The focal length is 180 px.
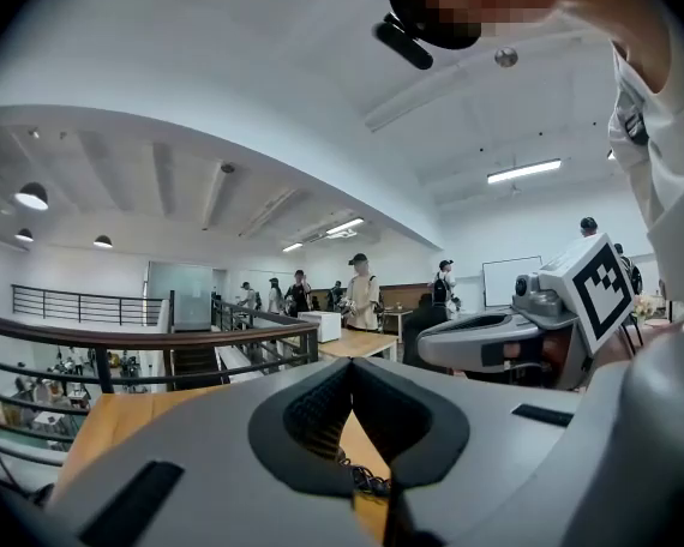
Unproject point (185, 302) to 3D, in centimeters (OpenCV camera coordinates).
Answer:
(-496.8, 95.3, 473.0)

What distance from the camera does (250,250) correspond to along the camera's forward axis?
19.113 feet

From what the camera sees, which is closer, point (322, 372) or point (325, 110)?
point (322, 372)

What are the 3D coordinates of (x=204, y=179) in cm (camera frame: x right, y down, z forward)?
(-286.7, -194.2, 300.4)

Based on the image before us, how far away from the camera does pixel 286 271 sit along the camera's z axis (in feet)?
20.051

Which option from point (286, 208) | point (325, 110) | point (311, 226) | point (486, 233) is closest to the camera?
point (325, 110)

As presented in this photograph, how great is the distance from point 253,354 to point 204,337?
1.766m

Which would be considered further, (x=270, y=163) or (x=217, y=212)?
(x=217, y=212)

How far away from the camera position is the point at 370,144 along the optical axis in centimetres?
202.5

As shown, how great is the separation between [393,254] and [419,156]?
103.98 inches

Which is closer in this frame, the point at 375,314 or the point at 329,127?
the point at 329,127

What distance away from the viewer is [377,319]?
2.139 meters

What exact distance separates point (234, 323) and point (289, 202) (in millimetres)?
2947

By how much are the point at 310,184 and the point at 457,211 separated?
12.206ft

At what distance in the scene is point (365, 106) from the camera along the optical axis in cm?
184.5

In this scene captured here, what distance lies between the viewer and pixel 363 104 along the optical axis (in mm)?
1828

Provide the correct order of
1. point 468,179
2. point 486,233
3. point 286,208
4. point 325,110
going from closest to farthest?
point 325,110 < point 468,179 < point 486,233 < point 286,208

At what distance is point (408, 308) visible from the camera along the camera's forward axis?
173.90 inches

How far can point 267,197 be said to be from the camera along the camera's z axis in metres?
3.938

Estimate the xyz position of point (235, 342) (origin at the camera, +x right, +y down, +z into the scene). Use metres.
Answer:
(-0.586, 0.382, 0.893)

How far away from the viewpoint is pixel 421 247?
4.245 metres

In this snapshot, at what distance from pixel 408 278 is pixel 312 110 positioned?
13.212ft

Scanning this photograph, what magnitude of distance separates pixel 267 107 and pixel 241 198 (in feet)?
11.046
